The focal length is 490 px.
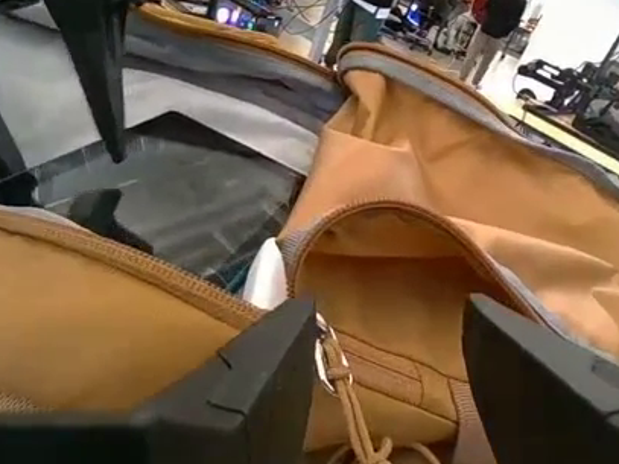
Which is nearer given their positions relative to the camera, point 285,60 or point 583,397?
point 583,397

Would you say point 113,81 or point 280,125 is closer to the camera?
point 113,81

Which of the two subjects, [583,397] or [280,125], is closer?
[583,397]

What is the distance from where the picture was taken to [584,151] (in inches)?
90.62

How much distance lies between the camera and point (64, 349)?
0.398ft

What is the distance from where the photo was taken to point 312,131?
354mm

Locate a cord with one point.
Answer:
[356,444]

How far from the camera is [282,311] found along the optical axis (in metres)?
0.093

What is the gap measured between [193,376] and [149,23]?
335 millimetres

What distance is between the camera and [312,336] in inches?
3.68

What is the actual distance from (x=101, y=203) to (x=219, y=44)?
0.178m

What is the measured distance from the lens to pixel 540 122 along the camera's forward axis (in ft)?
7.948

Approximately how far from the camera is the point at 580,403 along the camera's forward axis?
61mm

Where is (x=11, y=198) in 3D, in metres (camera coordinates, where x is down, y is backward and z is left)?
(-0.014, -0.222, 0.128)

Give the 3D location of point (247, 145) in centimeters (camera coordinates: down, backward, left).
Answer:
(-5.5, -31.7, 3.9)

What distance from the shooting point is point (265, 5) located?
145.44 inches

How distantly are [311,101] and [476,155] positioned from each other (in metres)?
0.133

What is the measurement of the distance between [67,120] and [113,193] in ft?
0.191
